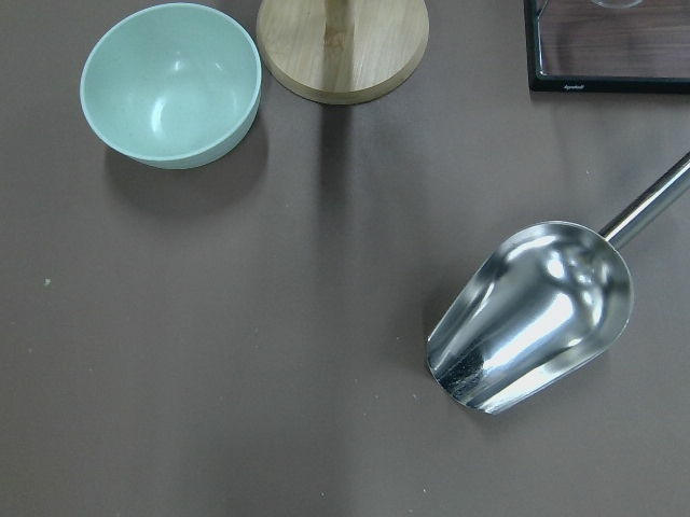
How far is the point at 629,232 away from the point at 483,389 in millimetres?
148

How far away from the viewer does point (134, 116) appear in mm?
402

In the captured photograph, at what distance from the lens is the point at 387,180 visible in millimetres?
405

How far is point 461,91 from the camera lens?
42.3 cm

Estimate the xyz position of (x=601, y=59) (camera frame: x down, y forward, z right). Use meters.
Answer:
(-0.166, 0.419, 0.214)

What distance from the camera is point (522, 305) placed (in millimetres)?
355

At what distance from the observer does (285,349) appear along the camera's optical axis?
37.2cm

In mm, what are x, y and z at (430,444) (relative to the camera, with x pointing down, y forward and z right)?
(133, 353, 60)

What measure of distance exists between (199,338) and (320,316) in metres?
0.09

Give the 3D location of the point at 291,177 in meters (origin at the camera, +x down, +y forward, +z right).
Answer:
(-0.065, 0.407, -0.045)

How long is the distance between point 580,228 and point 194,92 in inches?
12.69

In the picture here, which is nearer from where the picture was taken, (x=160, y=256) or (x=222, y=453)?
(x=222, y=453)

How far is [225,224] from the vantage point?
398mm

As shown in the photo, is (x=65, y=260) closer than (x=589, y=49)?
Yes

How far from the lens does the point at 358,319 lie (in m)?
0.38

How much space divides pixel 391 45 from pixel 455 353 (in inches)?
10.27

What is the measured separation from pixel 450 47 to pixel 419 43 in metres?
0.03

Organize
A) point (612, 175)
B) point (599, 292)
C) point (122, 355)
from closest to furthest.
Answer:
point (599, 292) → point (122, 355) → point (612, 175)

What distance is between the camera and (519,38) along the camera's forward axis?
0.43 m

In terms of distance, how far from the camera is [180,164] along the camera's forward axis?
366 mm

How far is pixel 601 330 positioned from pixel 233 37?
346mm

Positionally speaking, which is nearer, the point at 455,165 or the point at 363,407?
the point at 363,407

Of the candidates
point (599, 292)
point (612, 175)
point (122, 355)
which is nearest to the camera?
point (599, 292)
